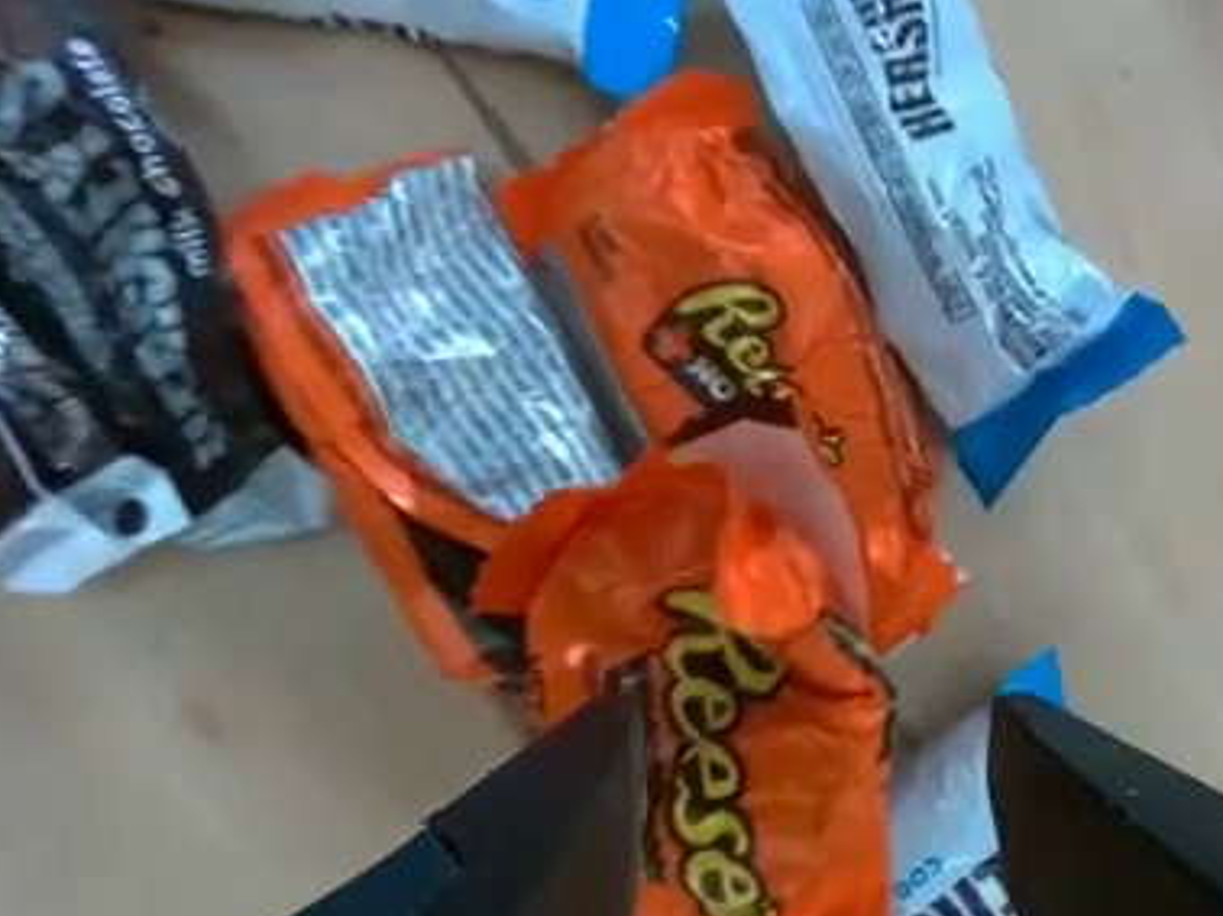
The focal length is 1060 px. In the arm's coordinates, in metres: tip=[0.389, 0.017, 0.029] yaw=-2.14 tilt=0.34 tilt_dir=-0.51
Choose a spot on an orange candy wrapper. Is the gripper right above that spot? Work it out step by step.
Orange candy wrapper: pixel (661, 577)
Where the gripper would land: (842, 736)
Gap right in the picture ~ -0.021 m
Gap up in the picture ~ 0.018 m
Picture right, in the arm's axes = (cos(yaw), sin(yaw)) = (cos(-2.14), sin(-2.14)) = (-0.539, -0.842)
Picture up, in the arm's axes = (-sin(yaw), cos(yaw)) = (0.842, -0.539)
Move = gap right * picture right + gap up * picture up = -0.021 * (-0.539, -0.842) + 0.018 * (0.842, -0.539) = (0.026, 0.008) m
New position = tip + move = (0.389, 0.017) + (0.026, 0.008) = (0.415, 0.025) m
Distance to move = sqrt(0.026**2 + 0.008**2) = 0.027 m
Lined up (within 0.02 m)? 0.027 >= 0.02, so no
